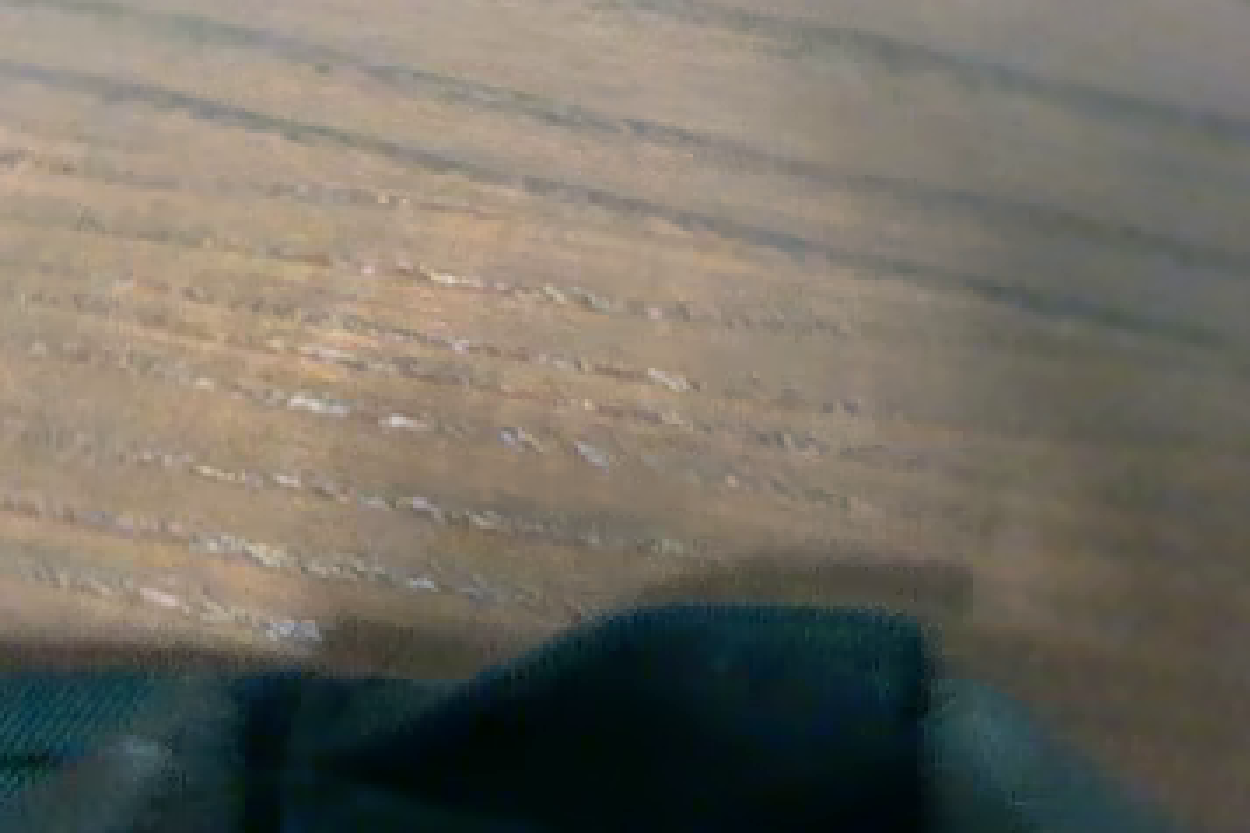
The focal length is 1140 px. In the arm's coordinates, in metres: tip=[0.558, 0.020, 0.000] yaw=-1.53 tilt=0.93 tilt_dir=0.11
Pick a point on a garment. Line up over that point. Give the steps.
Garment: at (709, 799)
Going straight down, the gripper lands at: (568, 769)
Gap right in the picture ≈ 0.012 m
Gap up in the picture ≈ -0.002 m
Picture right, in the arm's axes = (cos(yaw), sin(yaw)) = (cos(-1.53), sin(-1.53)) = (0.041, -0.999)
Picture up, in the arm's axes = (-sin(yaw), cos(yaw)) = (0.999, 0.041)
Move = gap right × picture right + gap up × picture up = 0.012 × (0.041, -0.999) + (-0.002) × (0.999, 0.041) = (-0.002, -0.012) m
Target = tip + move = (0.558, 0.020) + (-0.002, -0.012) = (0.556, 0.008) m
Length of the move = √((-0.002)² + (-0.012)²) = 0.012 m
Lined up before the move (within 0.02 m)? 0.012 < 0.02, so yes
